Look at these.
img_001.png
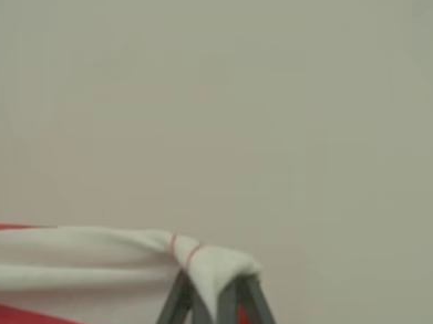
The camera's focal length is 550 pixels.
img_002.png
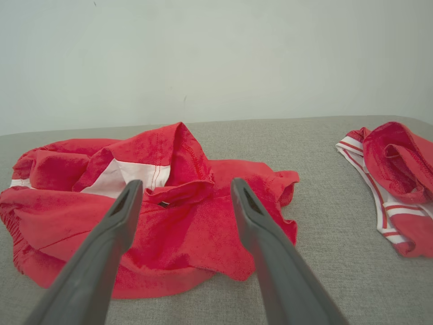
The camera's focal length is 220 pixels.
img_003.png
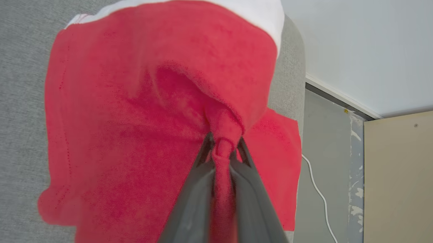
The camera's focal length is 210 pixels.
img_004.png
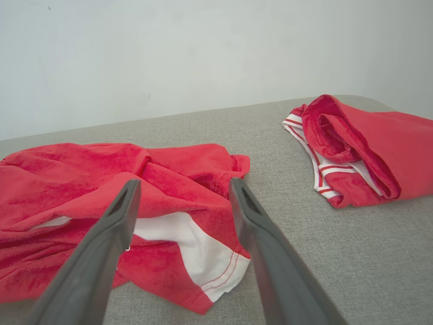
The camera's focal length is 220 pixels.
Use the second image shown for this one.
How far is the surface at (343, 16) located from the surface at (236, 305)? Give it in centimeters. 61.0 cm
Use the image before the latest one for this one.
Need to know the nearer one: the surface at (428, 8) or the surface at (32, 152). the surface at (32, 152)
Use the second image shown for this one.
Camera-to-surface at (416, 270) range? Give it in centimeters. 18.4 cm
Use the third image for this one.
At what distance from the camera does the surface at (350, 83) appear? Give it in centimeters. 68.8 cm
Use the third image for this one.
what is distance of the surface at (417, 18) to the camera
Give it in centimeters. 41.8 cm
